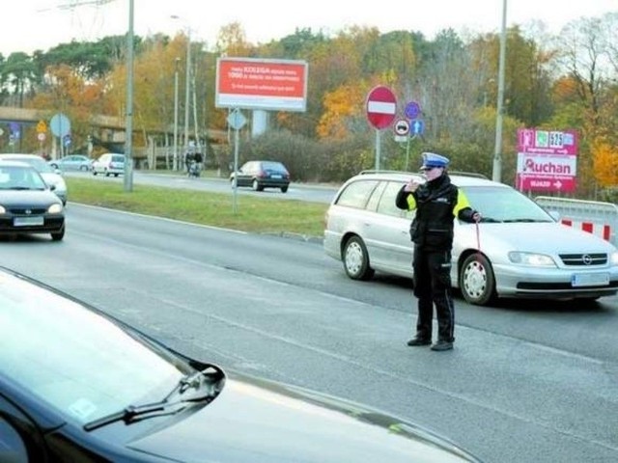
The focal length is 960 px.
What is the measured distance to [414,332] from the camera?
944cm

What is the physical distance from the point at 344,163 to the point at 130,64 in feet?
70.9

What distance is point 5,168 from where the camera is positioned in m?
18.9

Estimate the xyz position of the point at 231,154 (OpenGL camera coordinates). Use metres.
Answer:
(-5.10, 5.03, -62.91)

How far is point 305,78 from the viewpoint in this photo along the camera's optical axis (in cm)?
5156

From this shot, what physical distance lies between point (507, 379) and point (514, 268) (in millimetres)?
3382

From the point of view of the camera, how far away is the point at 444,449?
335 cm

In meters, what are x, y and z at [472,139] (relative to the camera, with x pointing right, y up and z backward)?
(8.32, 4.69, -48.78)

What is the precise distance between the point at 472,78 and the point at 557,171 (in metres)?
45.3

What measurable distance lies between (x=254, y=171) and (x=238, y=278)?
31.1 m

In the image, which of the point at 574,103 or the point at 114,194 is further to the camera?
the point at 574,103

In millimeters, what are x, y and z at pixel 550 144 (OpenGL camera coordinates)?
(4939, 1784, -19594)

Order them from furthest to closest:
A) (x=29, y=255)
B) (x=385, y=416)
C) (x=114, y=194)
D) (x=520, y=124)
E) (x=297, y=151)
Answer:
(x=520, y=124)
(x=297, y=151)
(x=114, y=194)
(x=29, y=255)
(x=385, y=416)

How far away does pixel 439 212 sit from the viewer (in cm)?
862

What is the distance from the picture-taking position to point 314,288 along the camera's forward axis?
12344 mm

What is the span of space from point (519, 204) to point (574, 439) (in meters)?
6.67

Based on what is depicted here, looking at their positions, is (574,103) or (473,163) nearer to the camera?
(473,163)

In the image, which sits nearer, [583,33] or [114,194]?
[114,194]

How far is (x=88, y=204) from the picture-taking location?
30312 millimetres

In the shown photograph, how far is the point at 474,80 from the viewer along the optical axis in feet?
210

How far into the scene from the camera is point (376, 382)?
23.8 feet

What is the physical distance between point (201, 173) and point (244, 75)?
23837 mm

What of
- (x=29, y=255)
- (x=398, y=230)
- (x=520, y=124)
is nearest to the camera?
(x=398, y=230)
